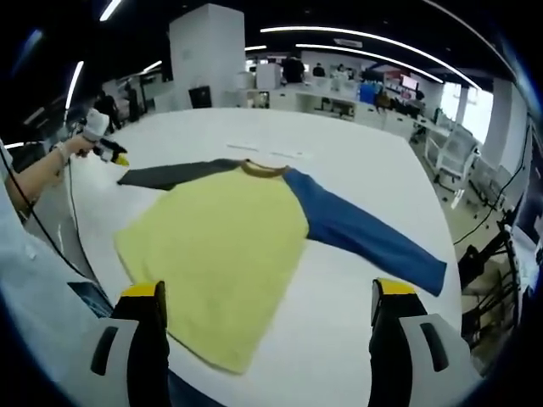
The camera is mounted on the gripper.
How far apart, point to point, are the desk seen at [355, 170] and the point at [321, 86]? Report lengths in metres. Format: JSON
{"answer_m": 2.03}
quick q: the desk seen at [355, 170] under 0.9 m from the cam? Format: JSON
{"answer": true}
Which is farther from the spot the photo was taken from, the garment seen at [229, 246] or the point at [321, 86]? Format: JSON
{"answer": "point at [321, 86]"}
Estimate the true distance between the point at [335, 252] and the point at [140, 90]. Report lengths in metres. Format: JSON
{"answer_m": 6.02}
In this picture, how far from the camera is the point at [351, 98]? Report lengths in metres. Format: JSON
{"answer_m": 1.82}
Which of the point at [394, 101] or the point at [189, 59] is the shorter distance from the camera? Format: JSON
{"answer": "point at [394, 101]"}
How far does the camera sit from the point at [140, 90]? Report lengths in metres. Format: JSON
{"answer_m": 3.44}
